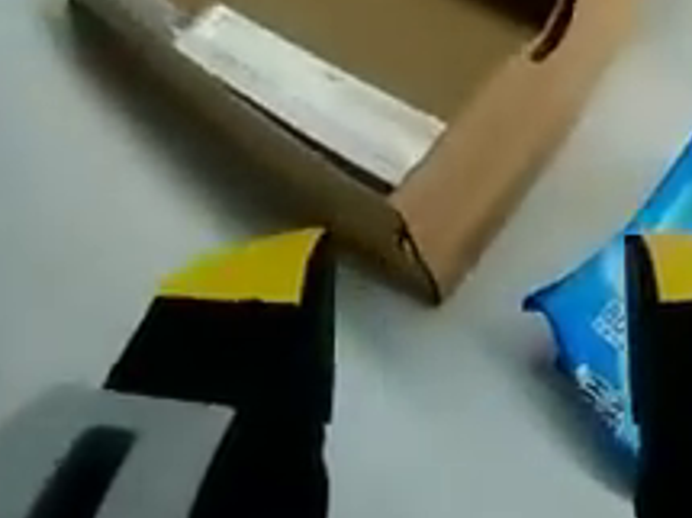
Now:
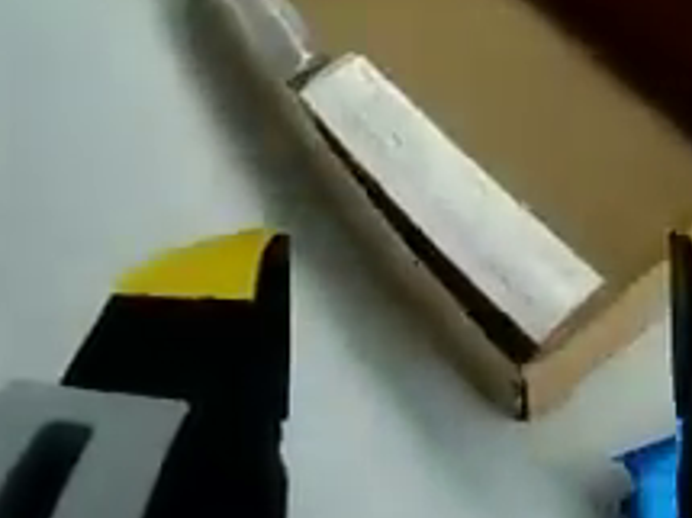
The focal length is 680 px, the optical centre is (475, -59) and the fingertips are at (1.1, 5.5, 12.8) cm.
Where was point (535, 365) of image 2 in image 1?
[398, 197]
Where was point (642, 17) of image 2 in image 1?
out of view
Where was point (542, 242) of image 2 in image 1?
[397, 114]
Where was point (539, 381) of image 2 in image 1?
[417, 226]
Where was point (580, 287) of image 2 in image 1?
[430, 137]
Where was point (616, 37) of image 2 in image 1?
out of view
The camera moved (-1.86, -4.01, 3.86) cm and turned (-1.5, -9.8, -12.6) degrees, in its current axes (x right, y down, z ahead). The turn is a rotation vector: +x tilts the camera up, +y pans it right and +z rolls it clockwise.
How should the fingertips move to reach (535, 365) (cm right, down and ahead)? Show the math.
Same point in image 1: (398, 197)
Lens distortion: too large to triangulate
Depth by eye ≈ 13.3 cm
Right of the camera ≈ 1.4 cm
Down from the camera ≈ 9.7 cm
Offset = (right, down, depth) − fingertips = (1.4, 9.7, 13.3) − (1.1, 5.5, 12.8) = (0.3, 4.2, 0.5) cm
Would closing now pinch that exact spot? no
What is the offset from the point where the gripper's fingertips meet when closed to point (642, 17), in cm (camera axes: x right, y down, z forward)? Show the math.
Same point in image 1: out of view, so can't triangulate
Depth by eye ≈ 28.0 cm
Right of the camera ≈ 7.1 cm
Down from the camera ≈ 3.2 cm
Offset = (right, down, depth) − fingertips = (7.1, 3.2, 28.0) − (1.1, 5.5, 12.8) = (6.0, -2.3, 15.2) cm
Would closing now pinch that exact spot? no
